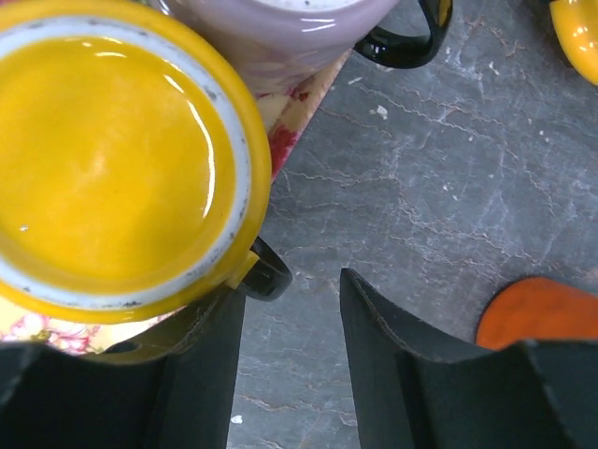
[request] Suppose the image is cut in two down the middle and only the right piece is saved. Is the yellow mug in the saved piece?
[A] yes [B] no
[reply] B
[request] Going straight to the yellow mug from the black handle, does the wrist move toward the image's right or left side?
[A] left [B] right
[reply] A
